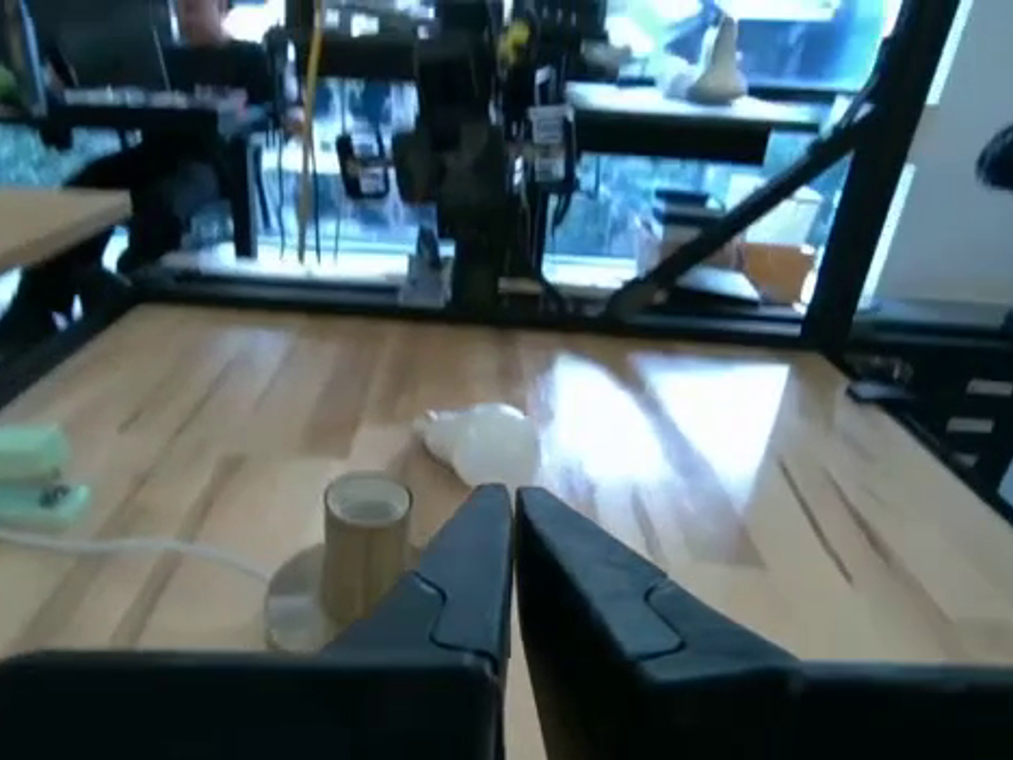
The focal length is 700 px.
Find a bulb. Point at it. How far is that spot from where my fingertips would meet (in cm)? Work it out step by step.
Where the fingertips would meet: pixel (491, 519), depth ≈ 11.0 cm
Bulb: pixel (483, 442), depth ≈ 47.5 cm
Forward = object depth - fingertip depth = 47.5 - 11.0 = 36.5 cm
Right of the fingertips ≈ 2.9 cm
Down from the fingertips ≈ 1.2 cm
Distance = sqrt(forward^2 + right^2 + down^2) = sqrt(36.5^2 + 2.9^2 + 1.2^2) = 36.6 cm
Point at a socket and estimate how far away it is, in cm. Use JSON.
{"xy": [366, 544], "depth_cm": 31.0}
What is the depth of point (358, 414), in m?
0.564
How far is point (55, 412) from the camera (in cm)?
54.0
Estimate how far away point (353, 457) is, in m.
0.506
